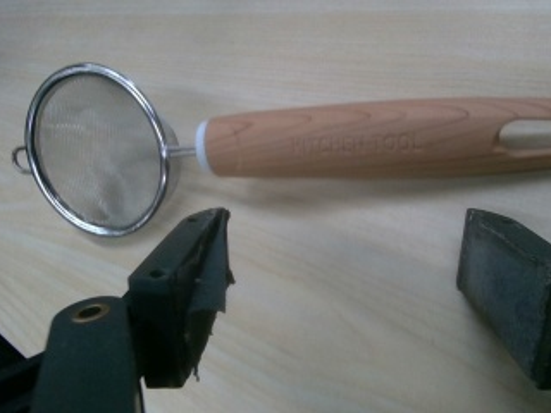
Query: how far behind the spot at pixel <519, 107>, depth-wise, is the strainer at pixel <100, 148>? Round it.
Result: ~4 inches
Query: how far behind the spot at pixel <322, 326>, depth-wise, is the spot at pixel <88, 45>? Round it.
Result: ~6 inches
Query: how far behind the spot at pixel <415, 279>, depth-wise, is the spot at pixel <328, 71>? Round it.
Result: ~2 inches
Query: Quick one: depth of the spot at pixel <357, 222>? Round it.
Result: ~5 inches
Query: What is the distance between the camera and the spot at pixel <448, 209>? Round it.
Result: ~4 inches
Query: distance the spot at pixel <519, 107> and the spot at pixel <415, 279>
Round it.
Result: ~2 inches
